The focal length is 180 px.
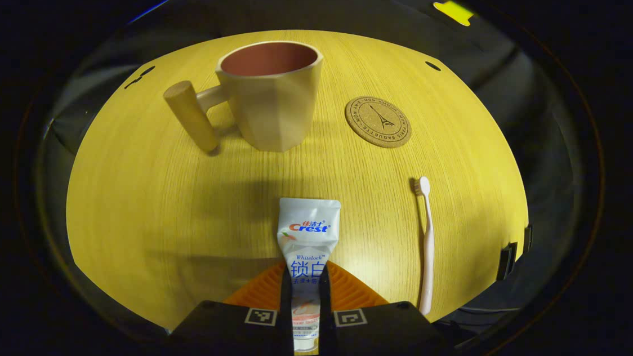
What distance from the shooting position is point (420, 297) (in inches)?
5.15

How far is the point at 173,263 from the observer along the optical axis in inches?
4.72

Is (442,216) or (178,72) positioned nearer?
(442,216)

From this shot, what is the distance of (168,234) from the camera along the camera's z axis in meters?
0.131

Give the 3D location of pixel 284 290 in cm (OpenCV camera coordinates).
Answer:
(-1.9, 7.9, 9.0)

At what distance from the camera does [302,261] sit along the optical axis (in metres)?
0.119

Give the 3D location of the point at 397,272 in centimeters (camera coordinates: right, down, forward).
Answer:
(8.3, 10.6, 14.4)

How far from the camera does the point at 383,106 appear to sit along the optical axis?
222 millimetres

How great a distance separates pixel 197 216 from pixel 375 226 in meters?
0.174

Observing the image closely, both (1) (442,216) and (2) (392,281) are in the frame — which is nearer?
(2) (392,281)

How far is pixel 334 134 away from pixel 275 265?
15.9 cm

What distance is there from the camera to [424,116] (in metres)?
0.230

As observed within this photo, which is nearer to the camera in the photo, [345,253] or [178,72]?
[345,253]

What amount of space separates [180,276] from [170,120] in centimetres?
23.0

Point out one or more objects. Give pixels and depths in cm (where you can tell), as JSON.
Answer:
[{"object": "coaster", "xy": [377, 121], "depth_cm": 20.7}, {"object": "cup", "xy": [268, 104], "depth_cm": 11.3}, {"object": "toothpaste", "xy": [306, 243], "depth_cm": 12.7}, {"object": "table", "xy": [145, 203]}, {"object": "toothbrush", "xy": [426, 243], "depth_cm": 14.9}]

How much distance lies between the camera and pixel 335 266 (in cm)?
12.8

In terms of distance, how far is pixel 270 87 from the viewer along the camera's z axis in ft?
0.318

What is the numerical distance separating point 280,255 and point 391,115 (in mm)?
232
